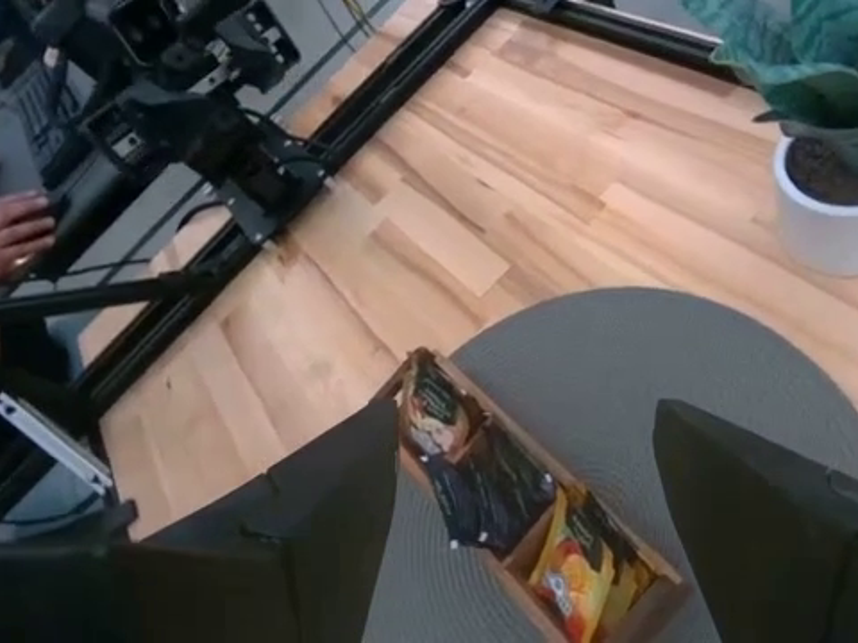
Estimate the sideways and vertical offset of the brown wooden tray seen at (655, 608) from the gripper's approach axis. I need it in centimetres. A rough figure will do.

9 cm right; 20 cm down

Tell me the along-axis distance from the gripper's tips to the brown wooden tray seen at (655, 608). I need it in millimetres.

around 142 mm

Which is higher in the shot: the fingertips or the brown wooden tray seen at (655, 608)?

the fingertips

